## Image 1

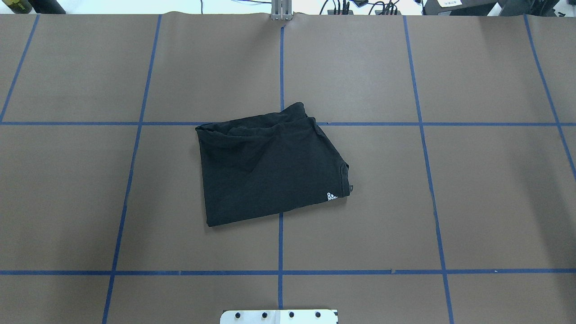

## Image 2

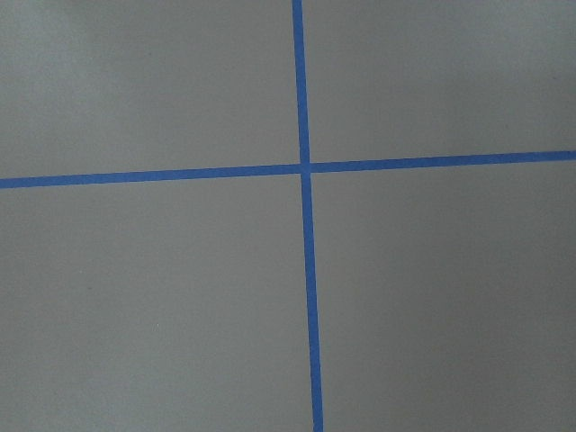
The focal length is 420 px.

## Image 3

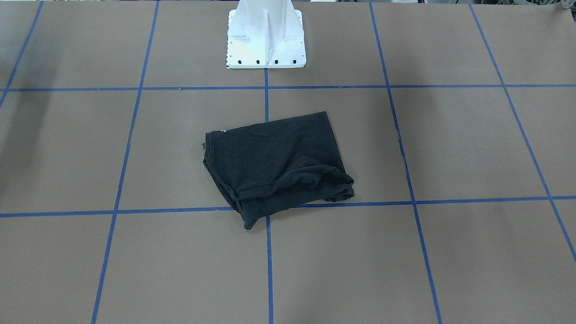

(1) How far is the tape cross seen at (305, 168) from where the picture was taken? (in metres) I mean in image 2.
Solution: 0.426 meters.
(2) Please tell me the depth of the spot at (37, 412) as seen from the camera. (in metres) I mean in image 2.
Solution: 0.422 meters.
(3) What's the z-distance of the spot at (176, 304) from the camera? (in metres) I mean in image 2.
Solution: 0.423 meters.
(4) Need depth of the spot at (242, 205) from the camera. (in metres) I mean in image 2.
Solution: 0.426 meters.
